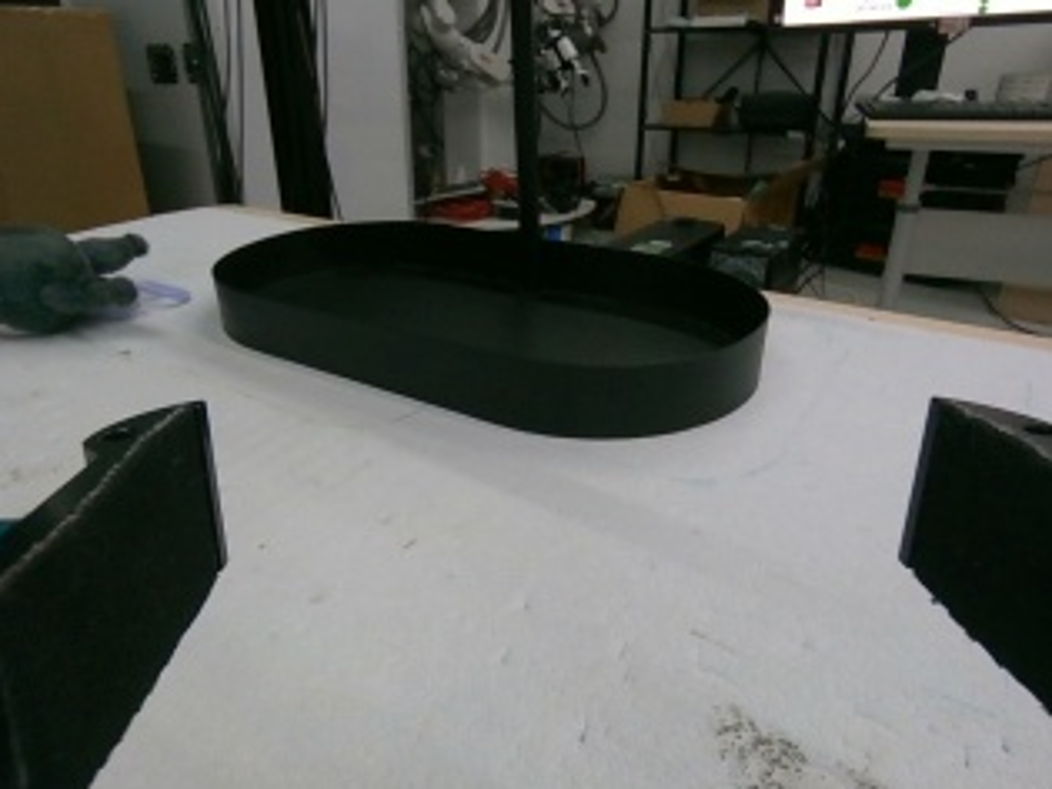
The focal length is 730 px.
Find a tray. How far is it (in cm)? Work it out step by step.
Location: (559, 339)
Endpoints: (218, 289), (760, 367)
Size in pixels = √((760 − 218)² + (367 − 289)²) = 548 px
Physical size ≈ 25.2 cm
Depth = focal length × physical size ÷ size in pixels = 730 × 25.2 ÷ 548 = 33.6 cm
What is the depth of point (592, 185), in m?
3.448
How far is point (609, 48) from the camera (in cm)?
323.0
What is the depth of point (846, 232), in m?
2.580
